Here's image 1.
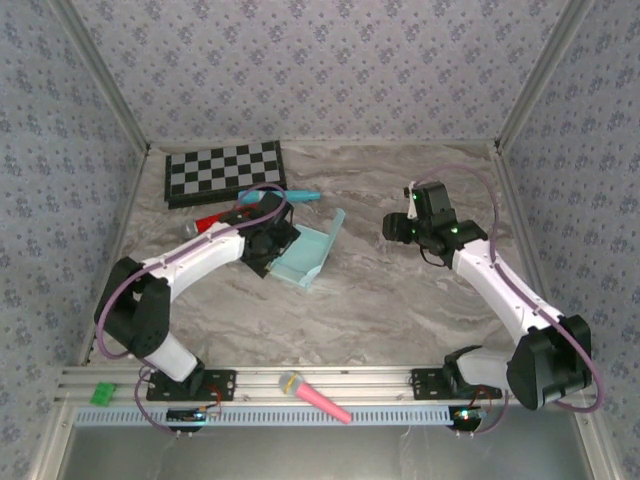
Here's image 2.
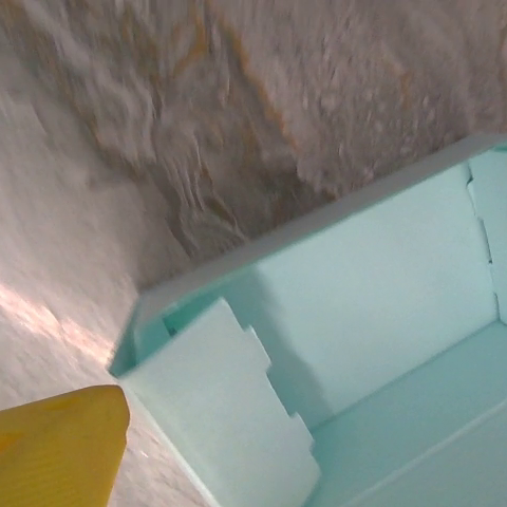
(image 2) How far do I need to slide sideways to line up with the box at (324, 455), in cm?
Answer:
0.3 cm to the right
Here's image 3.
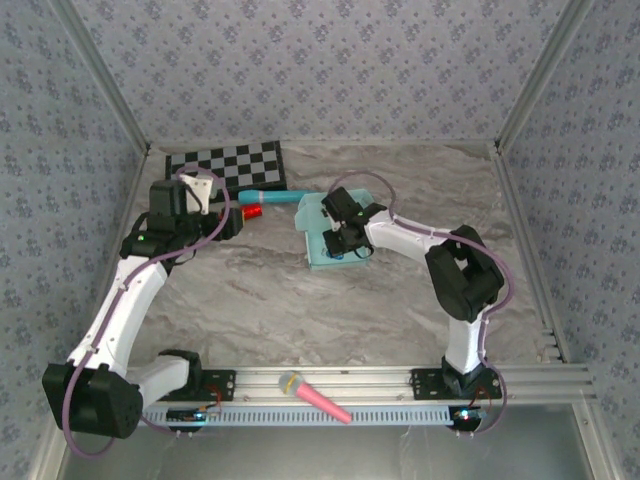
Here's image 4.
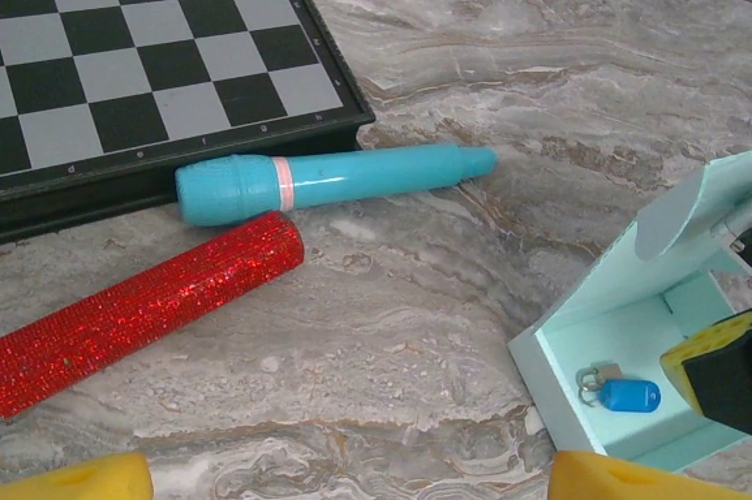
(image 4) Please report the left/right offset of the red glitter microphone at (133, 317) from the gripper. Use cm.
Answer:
11.5 cm to the left
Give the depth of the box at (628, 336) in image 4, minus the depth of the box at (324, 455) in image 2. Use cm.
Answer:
19.1 cm
